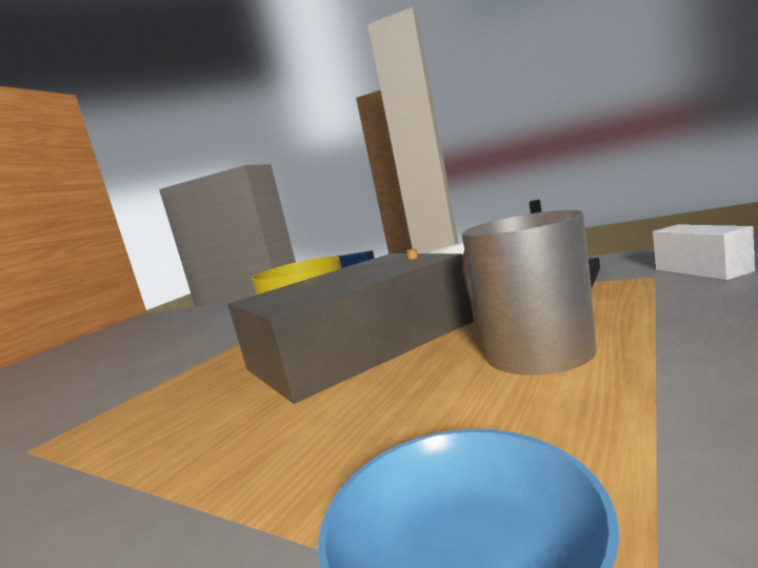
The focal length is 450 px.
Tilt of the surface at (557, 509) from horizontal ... 34°
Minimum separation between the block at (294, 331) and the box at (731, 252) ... 215mm
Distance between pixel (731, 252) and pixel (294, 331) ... 395mm
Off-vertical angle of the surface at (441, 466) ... 49°
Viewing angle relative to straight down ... 79°
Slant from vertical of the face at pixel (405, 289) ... 0°
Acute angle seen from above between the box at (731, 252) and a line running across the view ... 76°
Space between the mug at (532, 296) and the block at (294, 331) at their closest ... 32mm
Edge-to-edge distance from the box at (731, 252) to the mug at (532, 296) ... 172mm
